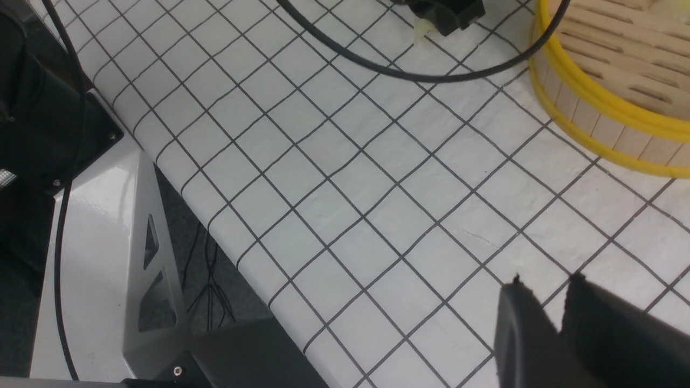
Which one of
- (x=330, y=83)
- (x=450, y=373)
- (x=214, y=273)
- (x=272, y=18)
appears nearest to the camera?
(x=450, y=373)

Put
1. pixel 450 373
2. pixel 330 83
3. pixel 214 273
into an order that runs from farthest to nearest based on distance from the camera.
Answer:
pixel 214 273 > pixel 330 83 > pixel 450 373

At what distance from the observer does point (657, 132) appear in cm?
32.2

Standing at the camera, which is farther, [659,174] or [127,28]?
[127,28]

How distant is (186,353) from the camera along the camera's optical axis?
0.43m

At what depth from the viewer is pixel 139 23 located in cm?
56.1

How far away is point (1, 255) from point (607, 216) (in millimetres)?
1685

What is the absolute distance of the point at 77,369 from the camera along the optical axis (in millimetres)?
497

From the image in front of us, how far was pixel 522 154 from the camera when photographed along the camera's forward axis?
39.8 cm

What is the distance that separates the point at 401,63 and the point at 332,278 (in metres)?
0.21

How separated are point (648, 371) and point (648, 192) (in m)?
0.33

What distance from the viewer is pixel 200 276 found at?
1289 mm

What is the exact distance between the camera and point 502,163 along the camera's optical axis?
0.40 metres

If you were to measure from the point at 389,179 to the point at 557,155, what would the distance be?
0.14m

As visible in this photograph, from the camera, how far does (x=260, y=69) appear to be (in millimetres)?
494

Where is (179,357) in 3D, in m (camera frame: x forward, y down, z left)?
(0.427, 0.134, 0.153)

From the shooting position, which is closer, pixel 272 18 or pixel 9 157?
pixel 9 157

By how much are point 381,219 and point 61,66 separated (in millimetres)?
430

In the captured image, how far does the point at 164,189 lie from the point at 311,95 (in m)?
0.21

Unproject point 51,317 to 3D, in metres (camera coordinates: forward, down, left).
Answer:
(0.500, 0.117, 0.309)

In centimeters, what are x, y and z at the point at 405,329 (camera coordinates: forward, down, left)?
(36.6, 9.5, -3.7)

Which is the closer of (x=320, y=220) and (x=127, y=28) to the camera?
(x=320, y=220)

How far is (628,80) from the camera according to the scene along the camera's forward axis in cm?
37.4
